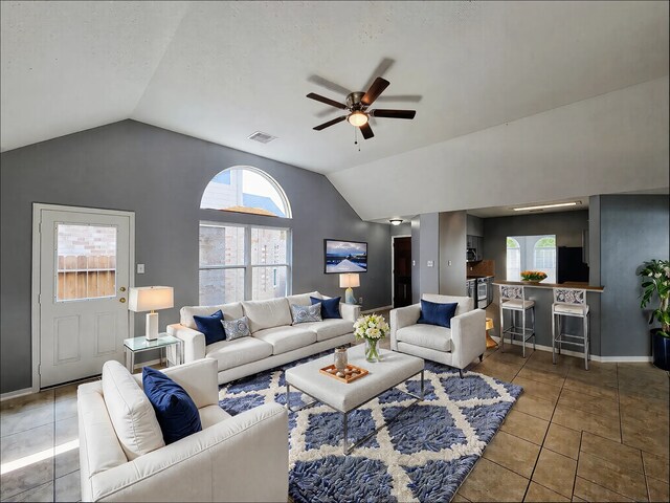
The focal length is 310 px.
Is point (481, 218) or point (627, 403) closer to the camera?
point (627, 403)

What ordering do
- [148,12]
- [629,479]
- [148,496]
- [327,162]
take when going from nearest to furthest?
[148,496] < [629,479] < [148,12] < [327,162]

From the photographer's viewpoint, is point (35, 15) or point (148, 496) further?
point (35, 15)

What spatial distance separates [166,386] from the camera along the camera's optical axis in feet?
5.41

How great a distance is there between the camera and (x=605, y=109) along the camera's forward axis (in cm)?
269

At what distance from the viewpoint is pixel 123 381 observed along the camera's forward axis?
63.3 inches

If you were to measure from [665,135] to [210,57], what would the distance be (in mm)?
2738

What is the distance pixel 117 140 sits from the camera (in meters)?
3.51

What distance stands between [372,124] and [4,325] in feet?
13.6

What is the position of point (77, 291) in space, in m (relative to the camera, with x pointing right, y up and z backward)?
(-2.68, -0.42, -3.28)

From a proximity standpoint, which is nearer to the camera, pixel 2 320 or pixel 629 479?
pixel 629 479

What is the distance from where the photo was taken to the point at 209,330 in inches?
132

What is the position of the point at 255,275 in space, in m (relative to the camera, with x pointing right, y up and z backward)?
(-1.23, -0.37, -4.90)

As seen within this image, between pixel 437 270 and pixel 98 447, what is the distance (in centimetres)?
486

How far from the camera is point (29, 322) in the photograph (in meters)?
3.02

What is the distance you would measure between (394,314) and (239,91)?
2.96m

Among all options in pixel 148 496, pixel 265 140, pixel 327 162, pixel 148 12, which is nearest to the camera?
pixel 148 496

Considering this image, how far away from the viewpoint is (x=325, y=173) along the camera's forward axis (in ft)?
18.9

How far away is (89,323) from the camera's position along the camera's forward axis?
11.0 ft

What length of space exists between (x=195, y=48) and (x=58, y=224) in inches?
90.3

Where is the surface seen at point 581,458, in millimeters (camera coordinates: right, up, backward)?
(1588, -1332, -2027)

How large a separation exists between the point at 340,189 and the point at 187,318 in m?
3.66

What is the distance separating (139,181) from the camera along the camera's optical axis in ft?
12.1
